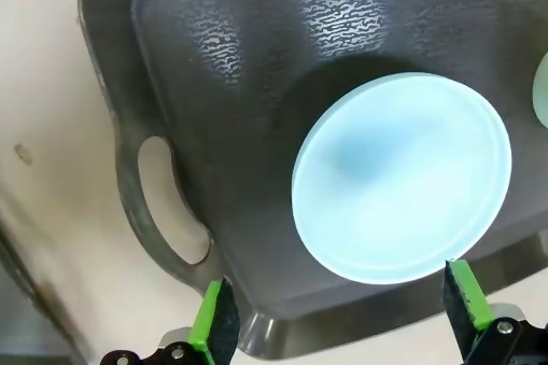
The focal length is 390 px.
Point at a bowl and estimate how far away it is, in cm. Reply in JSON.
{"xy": [402, 177], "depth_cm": 18.0}
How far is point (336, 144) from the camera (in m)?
0.17
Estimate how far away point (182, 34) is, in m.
0.19
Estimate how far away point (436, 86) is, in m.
0.17
